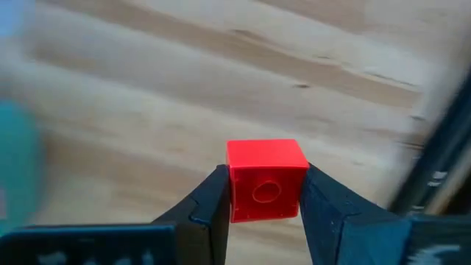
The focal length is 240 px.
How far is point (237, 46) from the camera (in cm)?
18.2
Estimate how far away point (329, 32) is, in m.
0.181
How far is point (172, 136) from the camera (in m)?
0.207
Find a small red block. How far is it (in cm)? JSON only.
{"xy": [266, 180], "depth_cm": 9.4}
